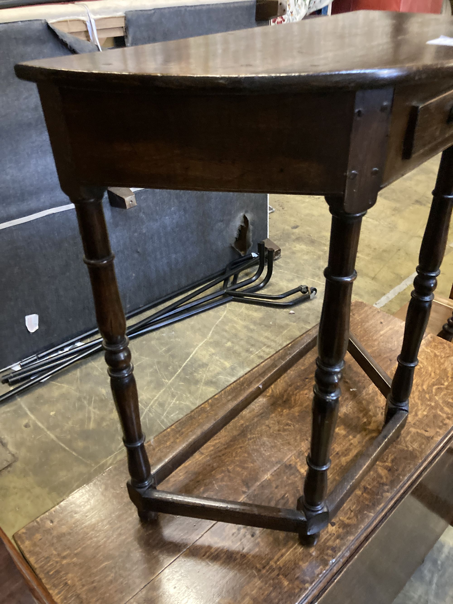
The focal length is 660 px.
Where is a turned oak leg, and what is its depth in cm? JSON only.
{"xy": [331, 359], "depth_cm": 107.4}
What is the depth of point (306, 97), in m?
0.91
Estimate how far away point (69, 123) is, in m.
0.98
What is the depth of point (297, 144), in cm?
94.0
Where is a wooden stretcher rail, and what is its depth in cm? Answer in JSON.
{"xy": [225, 510], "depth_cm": 125.5}
